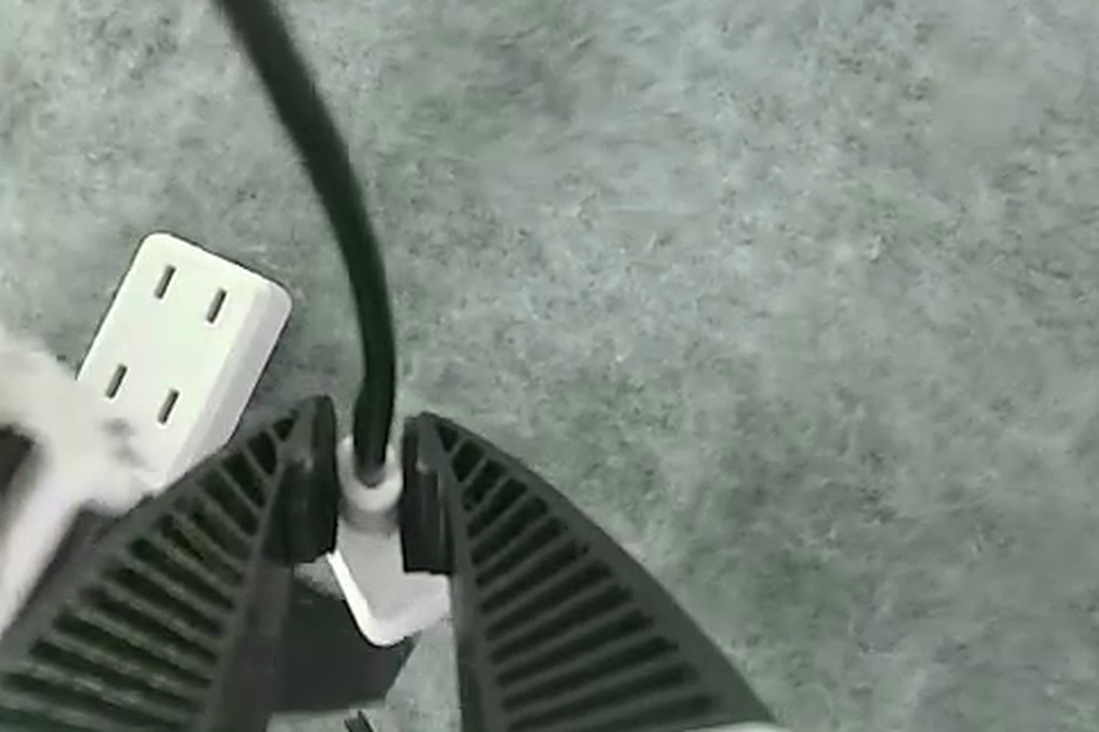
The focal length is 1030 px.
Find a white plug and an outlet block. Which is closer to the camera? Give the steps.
White plug: at (381, 591), depth ≈ 13.6 cm
Outlet block: at (176, 347), depth ≈ 21.6 cm
Compare the depths: 13.6 < 21.6
Closer to the camera: white plug
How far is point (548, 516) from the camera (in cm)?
10.8
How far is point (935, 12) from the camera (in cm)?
24.8
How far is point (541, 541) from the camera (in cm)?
10.7
